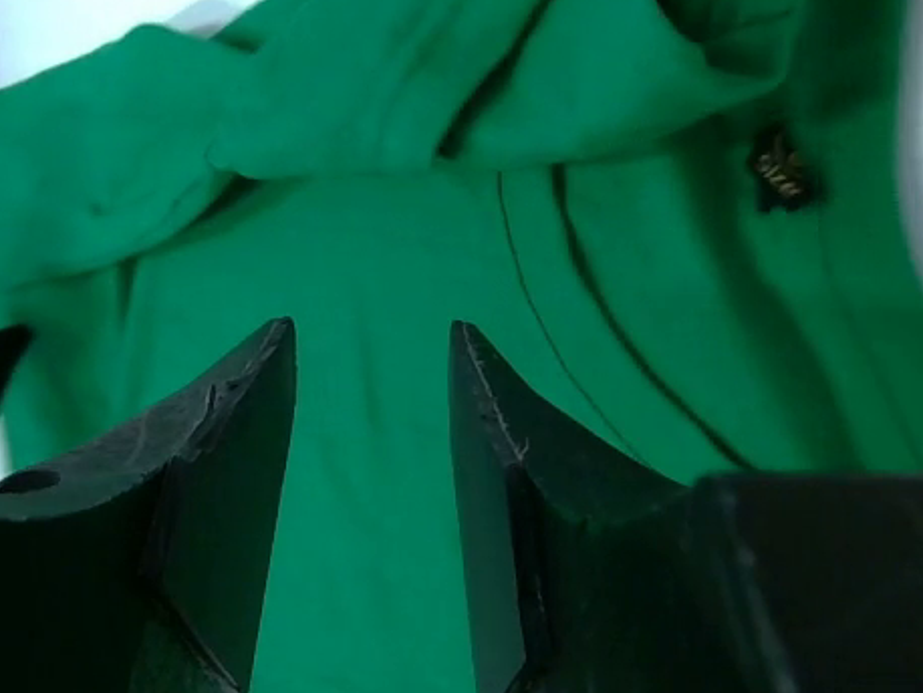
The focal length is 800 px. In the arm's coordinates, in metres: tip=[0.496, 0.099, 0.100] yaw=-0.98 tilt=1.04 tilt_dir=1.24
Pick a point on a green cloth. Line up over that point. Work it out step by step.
Green cloth: at (488, 121)
Where the gripper would land: (591, 288)
Offset right in the image ≈ -0.016 m
Offset up in the image ≈ 0.041 m
Image right, in the arm's axes = (cos(yaw), sin(yaw)) = (cos(-0.98), sin(-0.98)) = (0.557, -0.830)
Image up, in the arm's axes = (-sin(yaw), cos(yaw)) = (0.830, 0.557)
Move = offset right · image right + offset up · image up = -0.016 · (0.557, -0.830) + 0.041 · (0.830, 0.557) = (0.025, 0.036) m
New position = tip + move = (0.496, 0.099) + (0.025, 0.036) = (0.521, 0.135) m
Distance to move = √(0.025² + 0.036²) = 0.044 m
Lined up before moving (within 0.02 m)? 0.044 ≥ 0.02, so no
